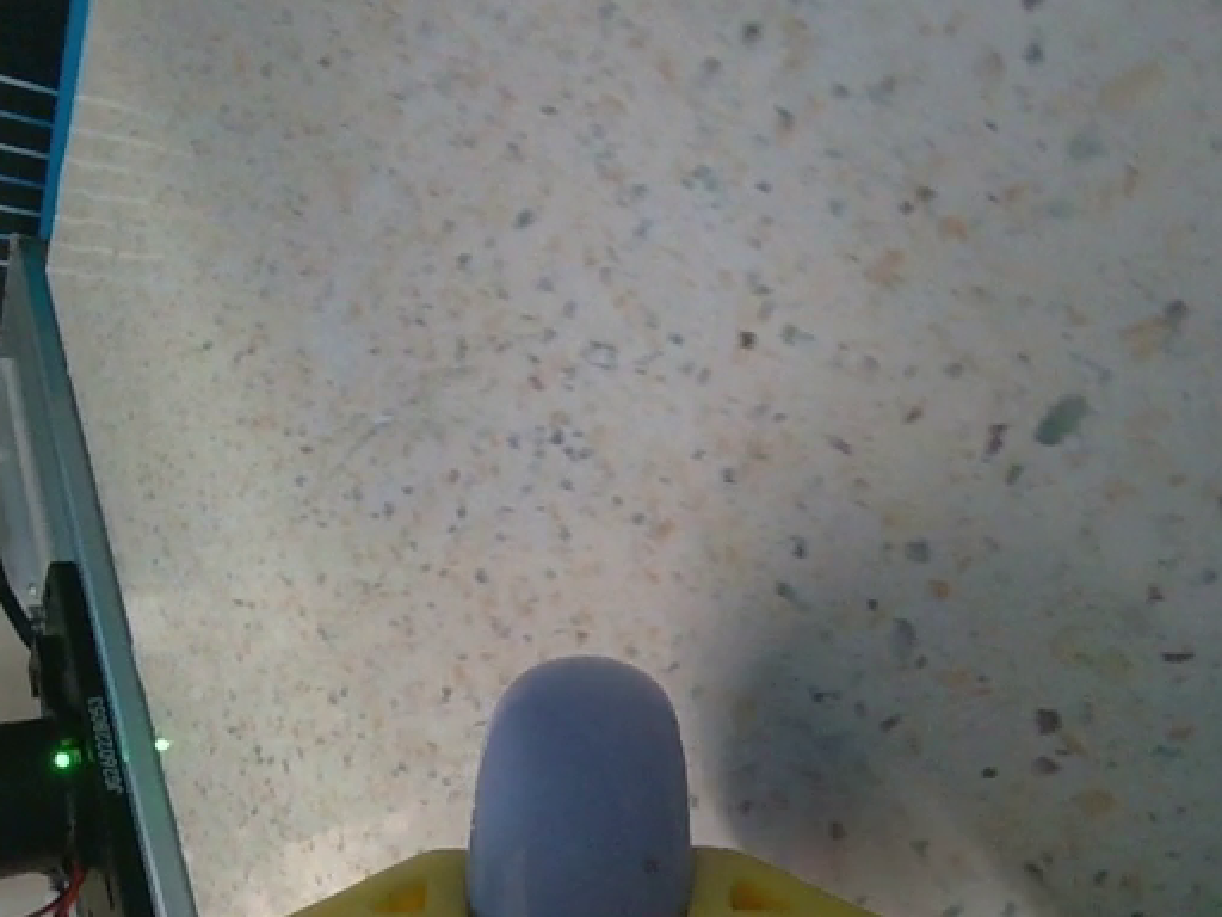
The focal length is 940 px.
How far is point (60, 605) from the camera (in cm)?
40.4
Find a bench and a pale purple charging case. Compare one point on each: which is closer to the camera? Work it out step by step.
Bench: at (805, 335), depth ~ 11.3 cm
Pale purple charging case: at (578, 765), depth ~ 8.0 cm
Compare the depths: 8.0 < 11.3
Answer: pale purple charging case
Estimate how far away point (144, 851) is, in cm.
34.5
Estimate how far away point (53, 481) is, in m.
0.452
